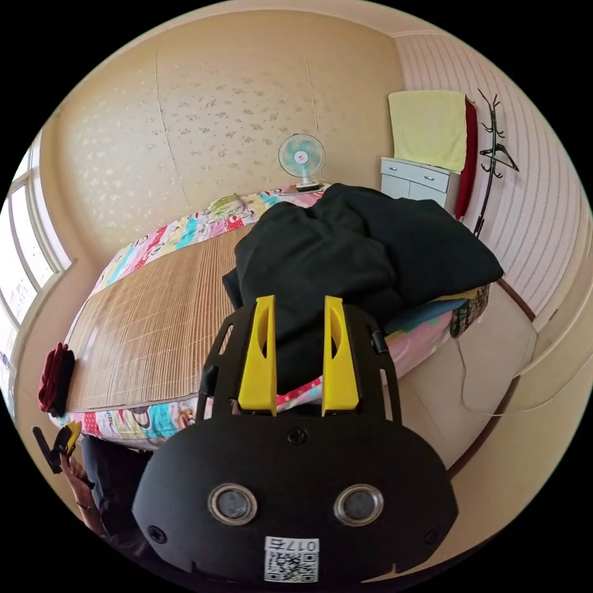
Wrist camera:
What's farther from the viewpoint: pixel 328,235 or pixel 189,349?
pixel 189,349

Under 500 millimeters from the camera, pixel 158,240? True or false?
false

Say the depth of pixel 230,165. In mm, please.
1199

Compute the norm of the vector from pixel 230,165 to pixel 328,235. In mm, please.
1586

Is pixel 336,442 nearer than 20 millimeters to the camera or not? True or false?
false

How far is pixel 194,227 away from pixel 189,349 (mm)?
1087

